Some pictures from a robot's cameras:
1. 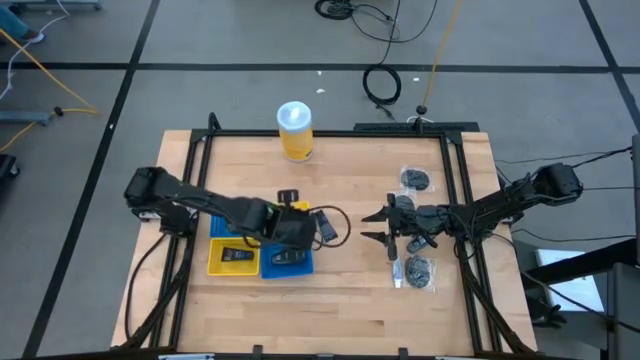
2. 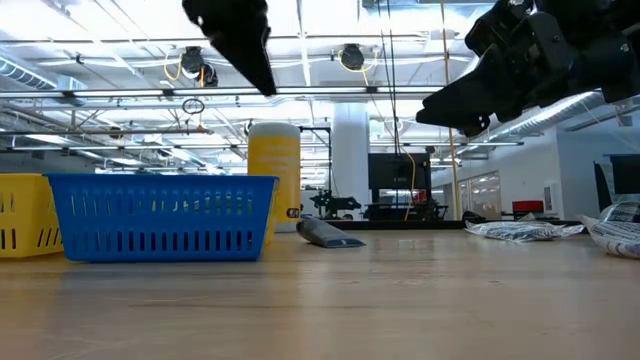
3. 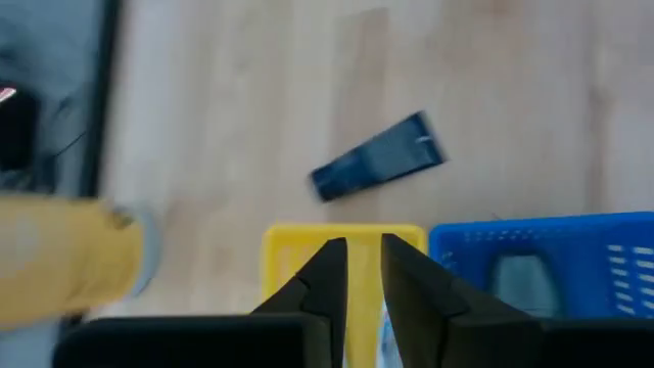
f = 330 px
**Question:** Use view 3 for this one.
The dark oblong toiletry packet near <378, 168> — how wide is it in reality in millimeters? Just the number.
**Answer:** 36

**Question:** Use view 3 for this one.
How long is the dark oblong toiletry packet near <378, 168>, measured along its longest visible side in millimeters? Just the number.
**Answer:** 104

